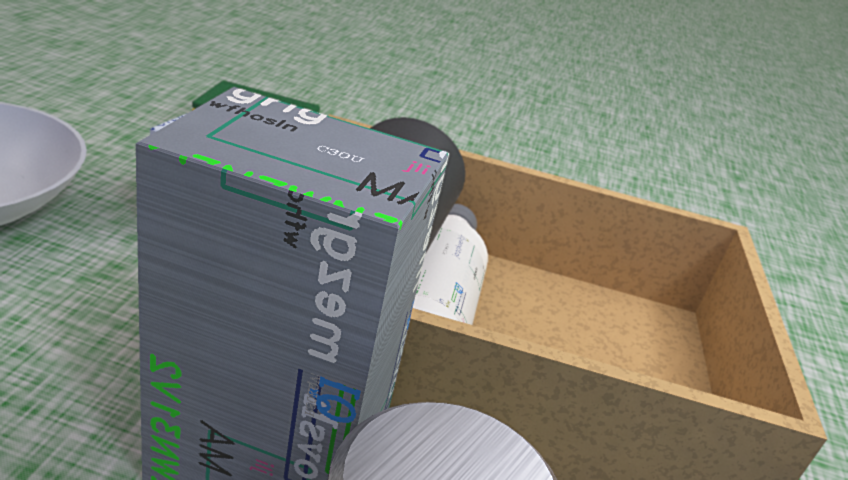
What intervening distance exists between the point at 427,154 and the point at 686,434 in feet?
0.607

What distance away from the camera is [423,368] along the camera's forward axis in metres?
0.348

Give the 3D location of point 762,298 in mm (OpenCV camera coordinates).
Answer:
(195, 34, 413)

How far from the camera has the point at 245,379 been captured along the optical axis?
0.271 m

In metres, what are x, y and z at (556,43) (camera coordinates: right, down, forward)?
(0.200, -0.296, 1.082)

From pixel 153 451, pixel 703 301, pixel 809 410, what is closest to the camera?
pixel 153 451

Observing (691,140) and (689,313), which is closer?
(689,313)

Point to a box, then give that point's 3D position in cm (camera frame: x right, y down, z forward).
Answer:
[272, 284], at (-5.2, 1.5, 24.5)

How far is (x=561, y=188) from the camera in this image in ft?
1.623

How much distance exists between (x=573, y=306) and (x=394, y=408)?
284mm

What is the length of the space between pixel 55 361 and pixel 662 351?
0.362 metres

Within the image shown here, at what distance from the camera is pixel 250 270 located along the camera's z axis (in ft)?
0.803

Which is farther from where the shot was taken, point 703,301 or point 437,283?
point 703,301

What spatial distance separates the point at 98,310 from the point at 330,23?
63.2 centimetres

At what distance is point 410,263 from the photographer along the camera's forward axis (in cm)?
26.6

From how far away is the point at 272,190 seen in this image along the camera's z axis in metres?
0.227

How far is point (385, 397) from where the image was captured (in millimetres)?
319

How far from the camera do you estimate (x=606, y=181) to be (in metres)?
0.693
